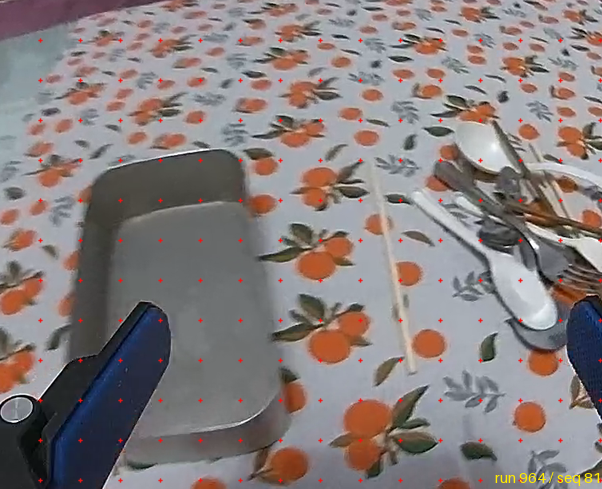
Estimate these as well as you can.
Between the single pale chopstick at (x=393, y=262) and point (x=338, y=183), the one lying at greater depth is point (x=338, y=183).
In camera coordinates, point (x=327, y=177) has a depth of 408 millimetres.
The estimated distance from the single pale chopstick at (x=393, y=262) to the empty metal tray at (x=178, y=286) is 156 millimetres.
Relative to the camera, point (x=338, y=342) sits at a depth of 313 millimetres.
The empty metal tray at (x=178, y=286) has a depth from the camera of 347 millimetres.
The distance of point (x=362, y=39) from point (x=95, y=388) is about 549 millimetres.
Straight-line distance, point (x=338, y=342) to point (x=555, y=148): 275 millimetres.
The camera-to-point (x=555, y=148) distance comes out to 405 millimetres.
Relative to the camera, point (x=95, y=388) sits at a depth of 87 millimetres.
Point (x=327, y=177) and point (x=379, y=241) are 80 millimetres apart.
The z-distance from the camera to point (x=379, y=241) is 361 millimetres.
